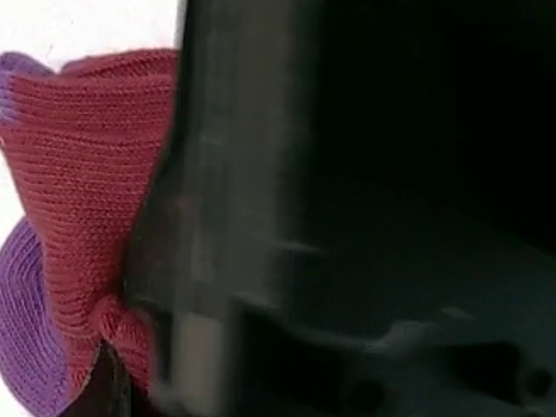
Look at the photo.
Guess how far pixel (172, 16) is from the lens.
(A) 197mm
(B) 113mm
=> A
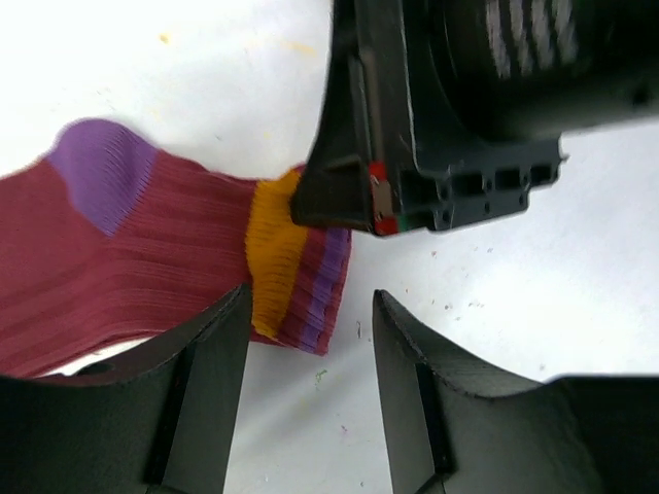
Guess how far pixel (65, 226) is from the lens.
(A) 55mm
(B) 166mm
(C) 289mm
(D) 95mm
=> B
